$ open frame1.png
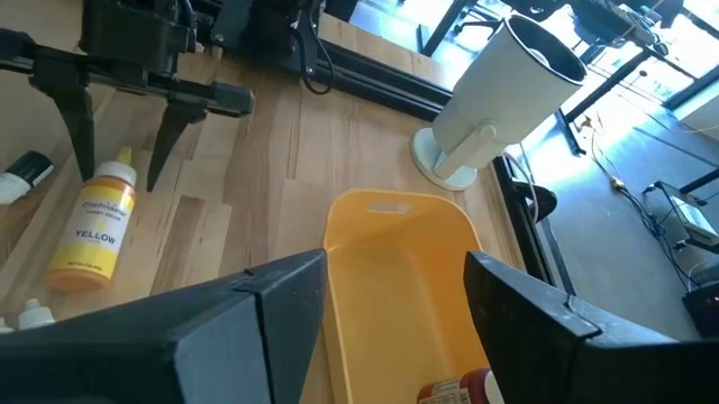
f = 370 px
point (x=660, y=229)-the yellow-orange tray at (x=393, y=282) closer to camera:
yellow-orange tray at (x=393, y=282)
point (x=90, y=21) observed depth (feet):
0.7
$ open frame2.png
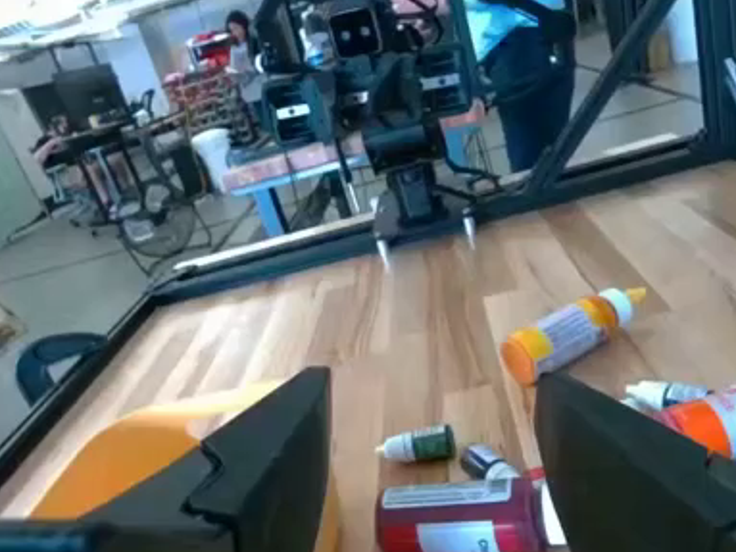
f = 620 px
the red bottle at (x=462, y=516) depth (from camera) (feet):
0.9
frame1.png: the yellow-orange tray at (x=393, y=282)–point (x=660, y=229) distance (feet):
10.1
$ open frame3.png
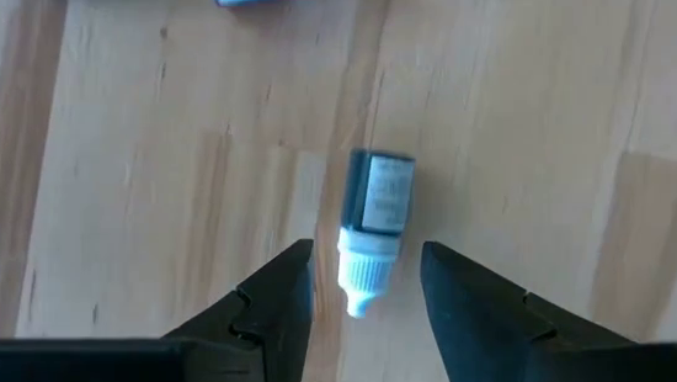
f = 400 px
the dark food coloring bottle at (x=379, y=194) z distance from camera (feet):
0.4
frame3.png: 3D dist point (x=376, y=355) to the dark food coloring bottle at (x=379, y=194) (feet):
0.2
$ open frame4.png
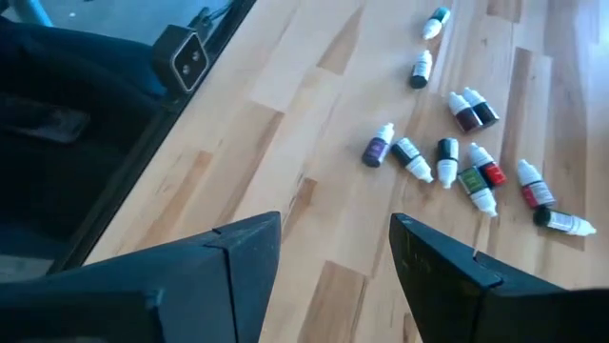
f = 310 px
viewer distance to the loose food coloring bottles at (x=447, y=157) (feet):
0.9
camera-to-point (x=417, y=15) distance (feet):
1.2
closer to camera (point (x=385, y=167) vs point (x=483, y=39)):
point (x=385, y=167)
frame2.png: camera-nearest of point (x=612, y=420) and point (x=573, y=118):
point (x=612, y=420)
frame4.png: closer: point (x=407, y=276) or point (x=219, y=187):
point (x=407, y=276)
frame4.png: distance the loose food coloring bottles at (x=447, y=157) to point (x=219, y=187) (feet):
0.7
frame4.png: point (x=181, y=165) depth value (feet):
0.9
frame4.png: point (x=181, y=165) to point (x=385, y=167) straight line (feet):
0.6
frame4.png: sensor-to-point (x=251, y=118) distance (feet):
1.0
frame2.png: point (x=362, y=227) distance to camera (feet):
2.7
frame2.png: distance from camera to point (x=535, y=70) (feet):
5.8
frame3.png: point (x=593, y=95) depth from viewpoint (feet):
0.4
